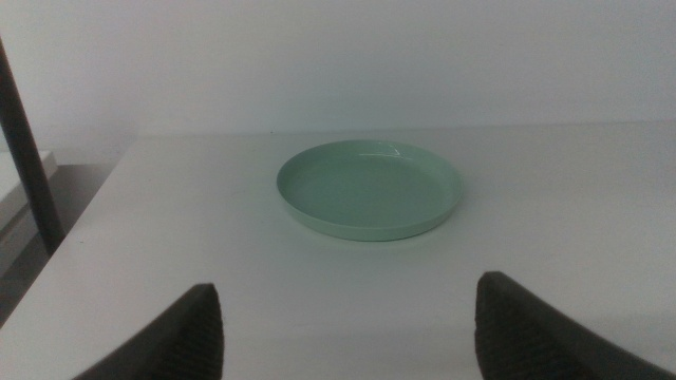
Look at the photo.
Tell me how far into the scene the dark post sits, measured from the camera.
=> 38.8cm
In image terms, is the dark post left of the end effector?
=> Yes
